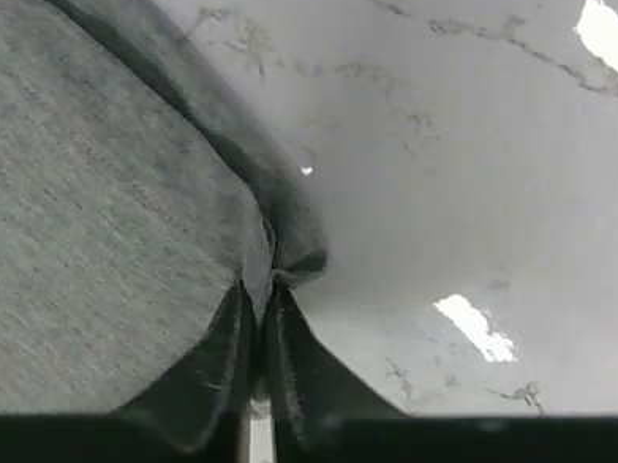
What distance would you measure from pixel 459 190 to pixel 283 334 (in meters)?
0.05

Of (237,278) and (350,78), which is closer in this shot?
(350,78)

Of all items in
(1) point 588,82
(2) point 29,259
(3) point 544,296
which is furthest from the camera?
(2) point 29,259

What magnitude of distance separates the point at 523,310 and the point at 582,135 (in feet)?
0.13

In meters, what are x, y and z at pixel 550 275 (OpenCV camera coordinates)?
(0.050, 0.009, 0.132)

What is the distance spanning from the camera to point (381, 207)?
0.13m

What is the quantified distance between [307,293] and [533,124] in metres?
0.06

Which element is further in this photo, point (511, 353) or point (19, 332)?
point (19, 332)

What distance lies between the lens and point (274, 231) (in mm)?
142

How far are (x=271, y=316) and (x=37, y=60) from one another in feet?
0.25

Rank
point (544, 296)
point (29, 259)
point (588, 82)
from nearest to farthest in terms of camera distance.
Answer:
point (588, 82) → point (544, 296) → point (29, 259)

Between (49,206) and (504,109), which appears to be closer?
(504,109)

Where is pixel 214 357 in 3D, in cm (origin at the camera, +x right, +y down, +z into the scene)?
(-1.5, 2.0, 9.9)

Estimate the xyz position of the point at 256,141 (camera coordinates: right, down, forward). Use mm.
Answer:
(-11, -20, 133)

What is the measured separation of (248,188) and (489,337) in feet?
0.21

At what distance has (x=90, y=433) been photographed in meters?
0.03

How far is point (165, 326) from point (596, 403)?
105mm

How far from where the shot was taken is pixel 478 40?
11.4 centimetres

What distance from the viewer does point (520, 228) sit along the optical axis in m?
0.13

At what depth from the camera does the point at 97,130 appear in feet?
0.45

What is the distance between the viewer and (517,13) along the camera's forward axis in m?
0.11

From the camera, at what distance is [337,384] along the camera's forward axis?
0.09 meters

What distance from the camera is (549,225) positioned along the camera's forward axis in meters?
0.13
